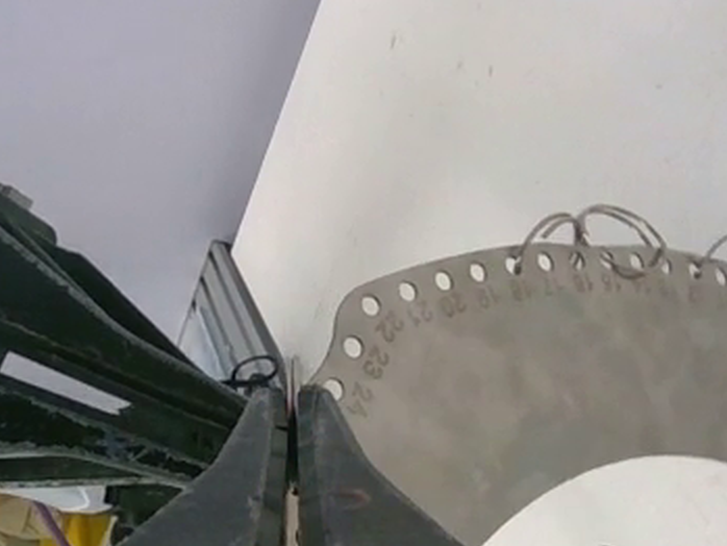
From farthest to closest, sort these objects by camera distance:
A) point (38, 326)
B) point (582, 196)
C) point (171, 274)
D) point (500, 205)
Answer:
point (171, 274), point (500, 205), point (582, 196), point (38, 326)

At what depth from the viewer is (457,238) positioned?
0.533 m

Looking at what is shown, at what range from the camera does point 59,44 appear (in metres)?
0.753

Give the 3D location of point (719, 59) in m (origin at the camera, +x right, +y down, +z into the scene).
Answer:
(0.148, -0.089, 0.388)

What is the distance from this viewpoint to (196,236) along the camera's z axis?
90.0cm

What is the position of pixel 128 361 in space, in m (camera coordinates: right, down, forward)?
(-0.041, 0.016, 0.155)

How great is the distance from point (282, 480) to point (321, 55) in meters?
0.688

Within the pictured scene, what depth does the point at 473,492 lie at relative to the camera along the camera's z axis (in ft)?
0.584

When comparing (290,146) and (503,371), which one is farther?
(290,146)

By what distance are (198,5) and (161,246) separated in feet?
0.798

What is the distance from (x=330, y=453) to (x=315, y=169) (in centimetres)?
62.8

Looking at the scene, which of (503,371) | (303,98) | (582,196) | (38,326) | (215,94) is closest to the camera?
(38,326)

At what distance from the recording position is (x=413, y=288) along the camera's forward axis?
0.178 meters

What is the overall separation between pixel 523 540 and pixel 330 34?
1.520 feet

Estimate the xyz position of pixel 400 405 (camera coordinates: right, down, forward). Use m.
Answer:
(0.007, 0.025, 0.173)

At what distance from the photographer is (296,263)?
0.726 m

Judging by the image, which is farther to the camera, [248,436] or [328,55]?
[328,55]

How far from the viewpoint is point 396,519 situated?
89mm

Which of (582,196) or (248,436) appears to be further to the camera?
(582,196)

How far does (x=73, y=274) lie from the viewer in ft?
0.641

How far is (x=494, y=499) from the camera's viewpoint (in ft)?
0.591

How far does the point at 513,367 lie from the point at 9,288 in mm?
99

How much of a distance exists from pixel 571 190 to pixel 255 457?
371mm
